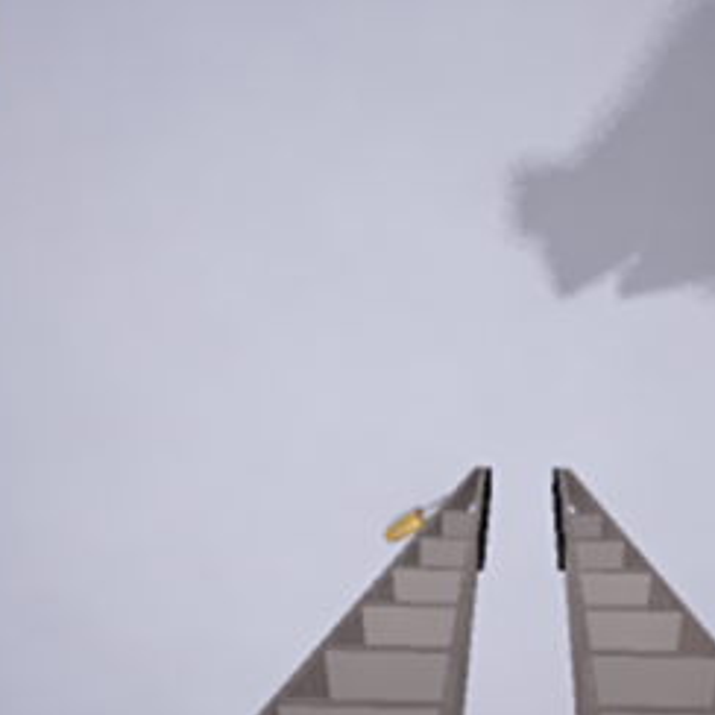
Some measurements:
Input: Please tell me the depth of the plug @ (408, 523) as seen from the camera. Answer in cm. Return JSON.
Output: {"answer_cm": 34.0}
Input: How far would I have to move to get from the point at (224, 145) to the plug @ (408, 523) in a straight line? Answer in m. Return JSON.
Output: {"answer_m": 0.198}
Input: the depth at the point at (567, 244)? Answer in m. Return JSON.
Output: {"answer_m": 0.286}
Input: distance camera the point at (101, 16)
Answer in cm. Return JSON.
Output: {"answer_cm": 31.3}
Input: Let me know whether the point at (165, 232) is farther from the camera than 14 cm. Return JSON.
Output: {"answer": true}
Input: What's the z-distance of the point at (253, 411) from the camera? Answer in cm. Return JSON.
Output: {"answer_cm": 35.4}
